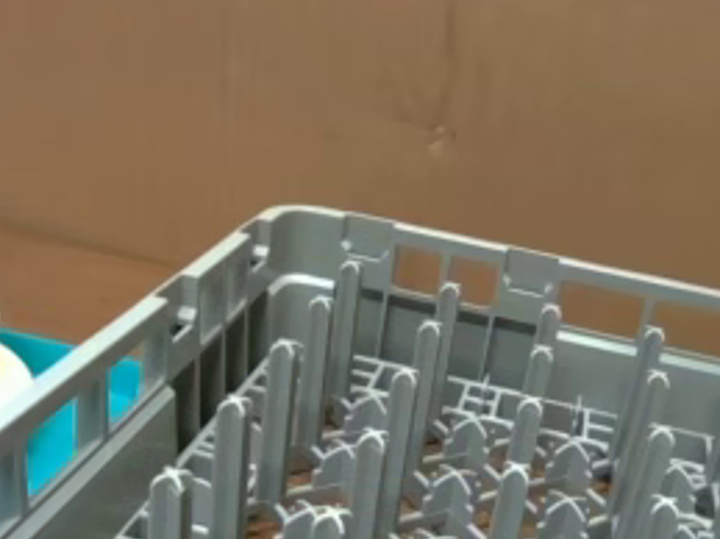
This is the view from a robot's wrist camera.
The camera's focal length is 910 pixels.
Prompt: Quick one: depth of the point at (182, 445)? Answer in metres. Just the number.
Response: 0.419

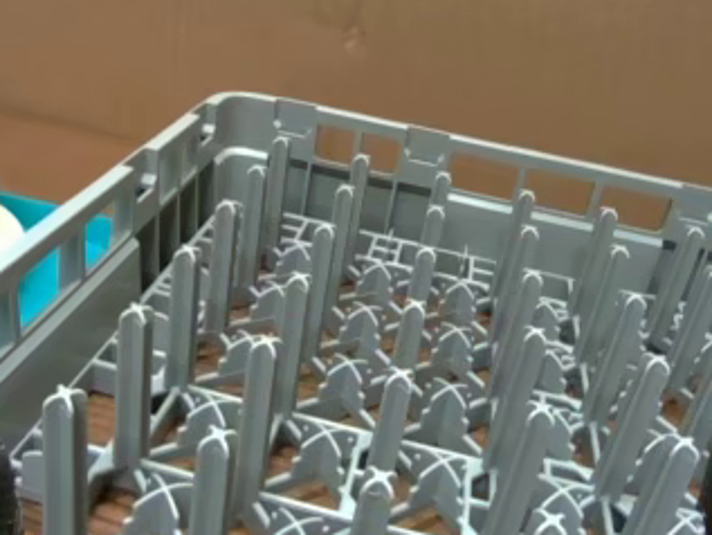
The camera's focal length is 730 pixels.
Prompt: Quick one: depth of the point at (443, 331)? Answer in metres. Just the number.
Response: 0.446

